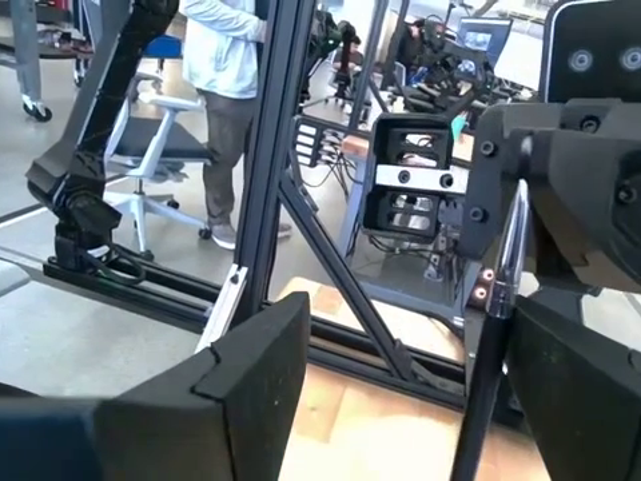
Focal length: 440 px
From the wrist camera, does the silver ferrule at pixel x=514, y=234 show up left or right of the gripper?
right
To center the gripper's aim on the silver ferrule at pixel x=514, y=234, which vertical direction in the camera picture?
up
